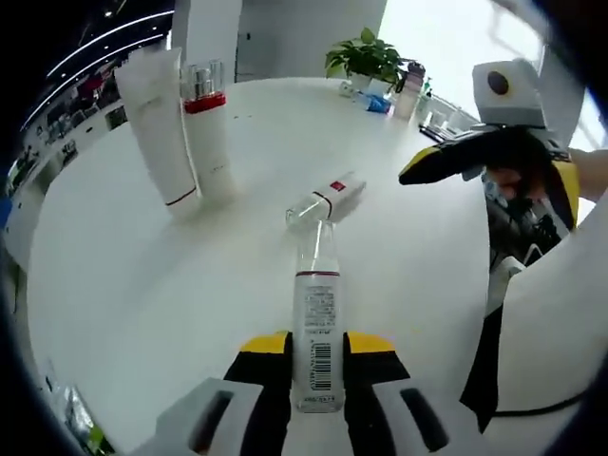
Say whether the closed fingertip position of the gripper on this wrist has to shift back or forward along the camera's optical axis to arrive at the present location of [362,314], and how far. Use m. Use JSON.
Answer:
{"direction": "forward", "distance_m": 0.043}

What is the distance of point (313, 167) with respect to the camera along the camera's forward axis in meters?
0.29

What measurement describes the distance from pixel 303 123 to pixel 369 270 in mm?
365

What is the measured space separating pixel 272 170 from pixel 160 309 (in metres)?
0.23

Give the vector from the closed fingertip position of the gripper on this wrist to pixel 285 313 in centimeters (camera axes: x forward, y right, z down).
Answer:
(3.5, -2.0, 1.0)

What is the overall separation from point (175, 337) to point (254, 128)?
388 mm

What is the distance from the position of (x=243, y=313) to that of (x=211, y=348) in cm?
4.2

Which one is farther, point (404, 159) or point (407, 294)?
point (404, 159)

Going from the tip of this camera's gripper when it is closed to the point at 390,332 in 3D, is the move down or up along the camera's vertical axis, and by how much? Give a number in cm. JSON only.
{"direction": "down", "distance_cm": 3.3}

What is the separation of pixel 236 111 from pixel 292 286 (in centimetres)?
48.9

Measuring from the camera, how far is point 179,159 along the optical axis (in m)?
0.15

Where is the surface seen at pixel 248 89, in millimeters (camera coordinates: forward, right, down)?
(614, -261, -613)

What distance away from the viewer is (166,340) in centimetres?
12.0

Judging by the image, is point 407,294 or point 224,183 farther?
point 224,183

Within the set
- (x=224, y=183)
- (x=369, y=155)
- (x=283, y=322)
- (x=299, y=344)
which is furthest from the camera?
(x=369, y=155)

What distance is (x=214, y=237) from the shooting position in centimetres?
19.1

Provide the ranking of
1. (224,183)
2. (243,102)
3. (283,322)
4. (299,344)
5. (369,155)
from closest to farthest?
(299,344) < (283,322) < (224,183) < (369,155) < (243,102)

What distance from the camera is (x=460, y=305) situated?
0.18m

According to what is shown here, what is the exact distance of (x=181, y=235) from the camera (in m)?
0.18

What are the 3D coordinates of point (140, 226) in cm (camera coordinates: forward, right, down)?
(17.9, -21.3, -1.8)

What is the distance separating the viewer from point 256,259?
18.4 cm

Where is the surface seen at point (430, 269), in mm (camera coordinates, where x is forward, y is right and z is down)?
(209, 141, 34)

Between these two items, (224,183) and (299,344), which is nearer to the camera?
(299,344)

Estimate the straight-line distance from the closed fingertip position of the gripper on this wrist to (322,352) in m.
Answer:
0.03

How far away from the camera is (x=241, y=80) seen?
2271mm

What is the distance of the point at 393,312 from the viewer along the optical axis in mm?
172

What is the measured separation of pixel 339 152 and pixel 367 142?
4.17 inches
